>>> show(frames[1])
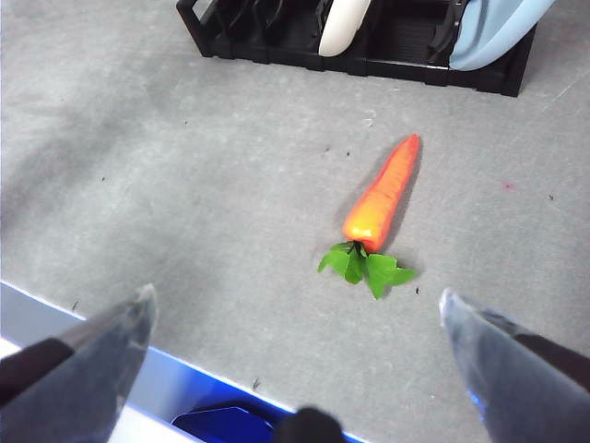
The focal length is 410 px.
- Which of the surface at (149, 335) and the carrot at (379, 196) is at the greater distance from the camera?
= carrot at (379, 196)
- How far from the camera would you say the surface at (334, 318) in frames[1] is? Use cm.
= 37.2
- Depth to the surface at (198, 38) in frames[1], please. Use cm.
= 54.4
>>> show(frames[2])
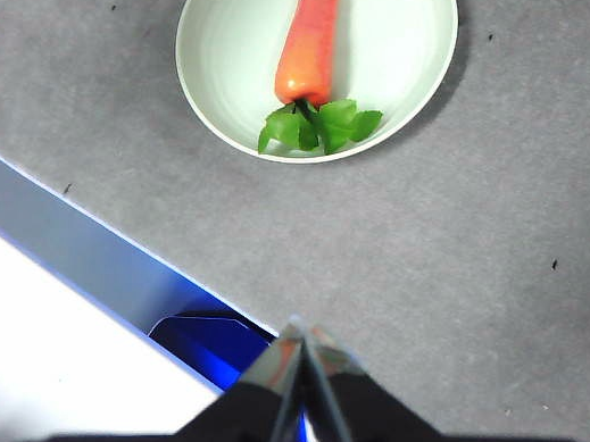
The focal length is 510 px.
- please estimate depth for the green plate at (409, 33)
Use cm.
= 37.1
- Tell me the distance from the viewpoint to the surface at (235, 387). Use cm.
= 9.3
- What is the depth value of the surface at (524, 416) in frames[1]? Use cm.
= 9.5
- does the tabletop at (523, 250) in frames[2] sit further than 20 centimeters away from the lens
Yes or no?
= yes
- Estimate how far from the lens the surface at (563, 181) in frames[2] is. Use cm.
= 32.5
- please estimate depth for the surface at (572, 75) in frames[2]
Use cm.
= 34.3
